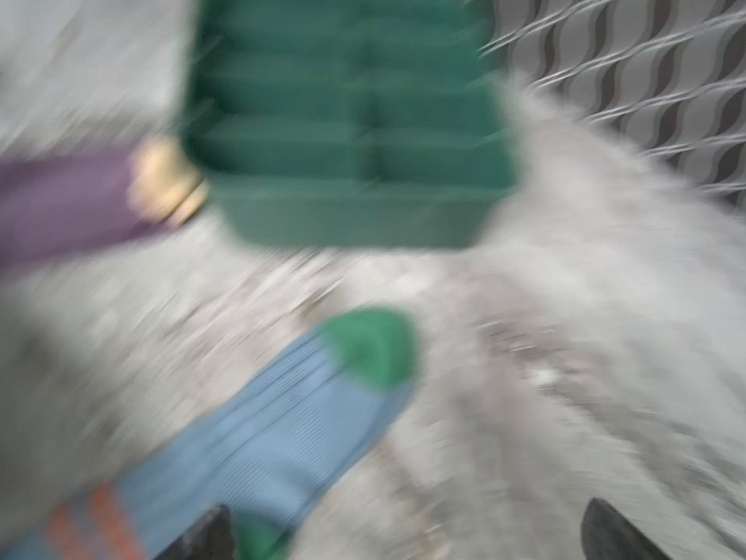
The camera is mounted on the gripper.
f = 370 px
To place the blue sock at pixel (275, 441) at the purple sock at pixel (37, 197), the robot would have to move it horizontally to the left in the image.
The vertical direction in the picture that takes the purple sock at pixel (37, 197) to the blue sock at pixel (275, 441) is down.
